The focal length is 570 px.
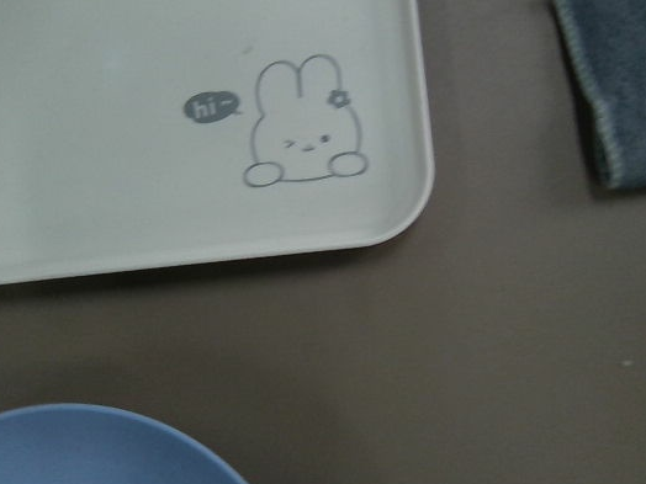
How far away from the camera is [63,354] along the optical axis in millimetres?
272

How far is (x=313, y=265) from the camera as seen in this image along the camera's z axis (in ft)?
0.879

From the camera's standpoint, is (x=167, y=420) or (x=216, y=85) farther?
(x=216, y=85)

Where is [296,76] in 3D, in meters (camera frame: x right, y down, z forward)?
(-0.013, -0.082, 0.282)

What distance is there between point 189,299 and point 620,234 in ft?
0.659

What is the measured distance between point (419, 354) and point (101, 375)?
0.149 metres

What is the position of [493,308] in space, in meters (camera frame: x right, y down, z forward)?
(0.077, 0.030, 0.258)

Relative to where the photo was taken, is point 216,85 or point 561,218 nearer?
point 561,218

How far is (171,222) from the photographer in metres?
0.276

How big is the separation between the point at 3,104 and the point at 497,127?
249mm

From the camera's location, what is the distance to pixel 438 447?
0.824 feet

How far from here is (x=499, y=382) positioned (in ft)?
0.830

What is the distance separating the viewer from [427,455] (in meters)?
0.251

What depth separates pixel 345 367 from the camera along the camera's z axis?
0.260 meters

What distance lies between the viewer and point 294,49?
284mm

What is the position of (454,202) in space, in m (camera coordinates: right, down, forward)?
(0.061, -0.018, 0.267)

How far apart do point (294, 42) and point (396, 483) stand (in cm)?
21.4

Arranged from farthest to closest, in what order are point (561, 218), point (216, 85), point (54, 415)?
1. point (216, 85)
2. point (561, 218)
3. point (54, 415)

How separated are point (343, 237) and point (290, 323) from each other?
0.155ft

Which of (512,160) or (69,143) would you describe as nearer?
(512,160)

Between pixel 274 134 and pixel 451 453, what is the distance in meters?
0.169

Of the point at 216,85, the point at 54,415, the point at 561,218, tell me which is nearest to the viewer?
the point at 54,415

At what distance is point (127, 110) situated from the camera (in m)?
0.287
